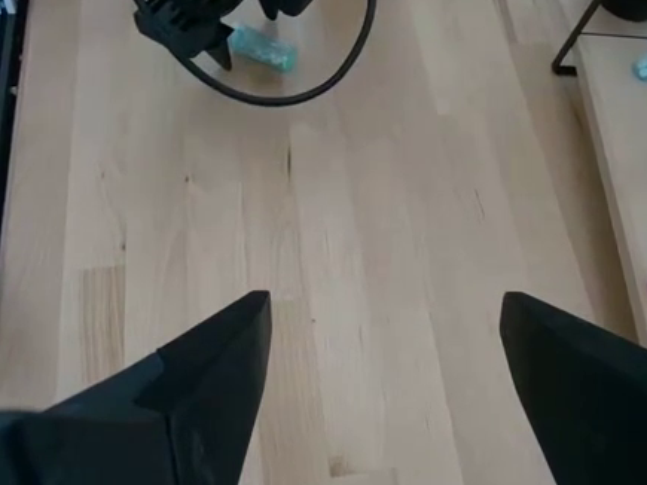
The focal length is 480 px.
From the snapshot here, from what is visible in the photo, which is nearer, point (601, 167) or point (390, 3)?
point (601, 167)

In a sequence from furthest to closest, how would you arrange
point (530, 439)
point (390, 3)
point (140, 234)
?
point (390, 3), point (140, 234), point (530, 439)

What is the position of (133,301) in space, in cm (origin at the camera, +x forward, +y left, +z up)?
(37.9, 14.6, -4.5)

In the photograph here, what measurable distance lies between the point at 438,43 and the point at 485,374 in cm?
32.6

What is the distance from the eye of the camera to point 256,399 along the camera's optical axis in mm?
98

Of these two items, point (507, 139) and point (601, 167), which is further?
point (507, 139)

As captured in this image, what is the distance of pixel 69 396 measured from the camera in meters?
0.353

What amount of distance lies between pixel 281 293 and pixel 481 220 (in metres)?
0.185

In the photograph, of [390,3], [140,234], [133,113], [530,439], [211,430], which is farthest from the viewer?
[390,3]

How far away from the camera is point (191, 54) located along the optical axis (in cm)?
36.0

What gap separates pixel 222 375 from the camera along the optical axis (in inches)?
3.03

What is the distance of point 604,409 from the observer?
7.0cm

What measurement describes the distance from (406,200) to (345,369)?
15.4 centimetres

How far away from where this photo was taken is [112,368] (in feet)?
1.186

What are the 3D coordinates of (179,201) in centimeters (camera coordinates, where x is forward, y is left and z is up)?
(40.9, 12.0, 3.4)

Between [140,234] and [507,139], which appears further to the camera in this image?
[507,139]

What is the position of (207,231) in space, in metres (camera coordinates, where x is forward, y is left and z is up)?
(0.402, 0.095, 0.009)

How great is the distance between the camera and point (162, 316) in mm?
376

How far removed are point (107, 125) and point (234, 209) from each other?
138 mm

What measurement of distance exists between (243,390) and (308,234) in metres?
0.320

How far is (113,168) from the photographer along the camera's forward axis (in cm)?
41.6

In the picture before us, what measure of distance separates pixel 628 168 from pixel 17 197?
50.8cm

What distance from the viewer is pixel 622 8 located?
0.504 meters
